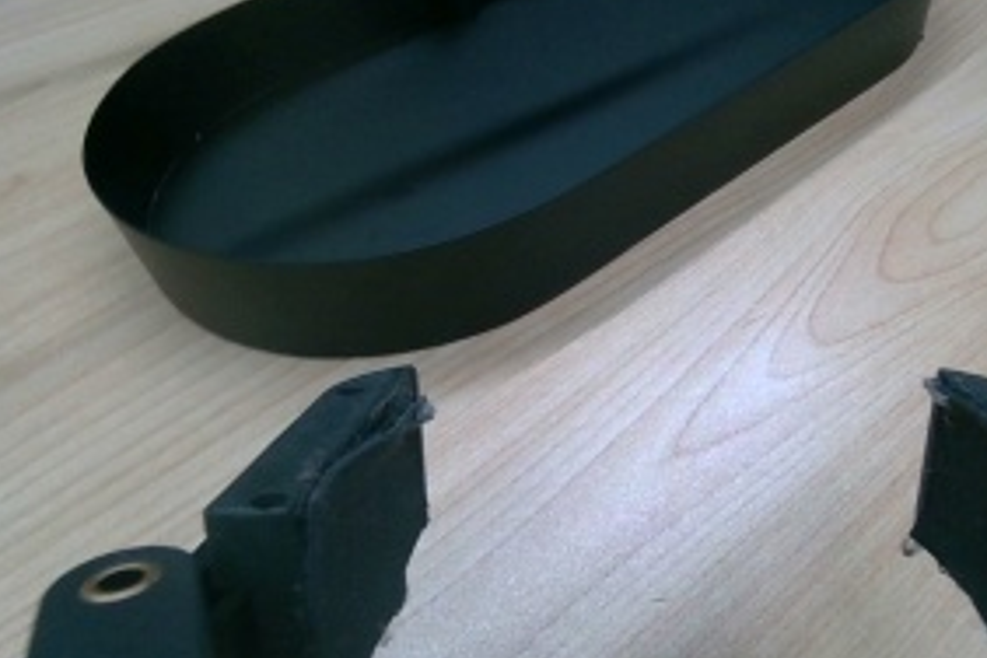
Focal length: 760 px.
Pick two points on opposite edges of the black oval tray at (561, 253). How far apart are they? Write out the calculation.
Physical size ~ 18.5 cm
Edges: (82, 155), (768, 155)
Size in the image = 768 - 82 = 686 px
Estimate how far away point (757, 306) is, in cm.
18.9
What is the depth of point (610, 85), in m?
0.26
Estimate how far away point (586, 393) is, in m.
0.17
